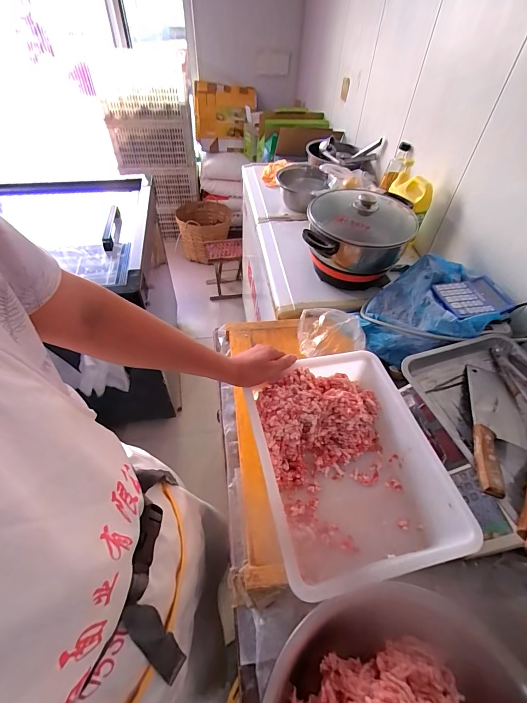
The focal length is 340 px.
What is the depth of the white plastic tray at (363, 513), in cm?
59.6
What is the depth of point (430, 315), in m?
0.763
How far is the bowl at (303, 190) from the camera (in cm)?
128.9
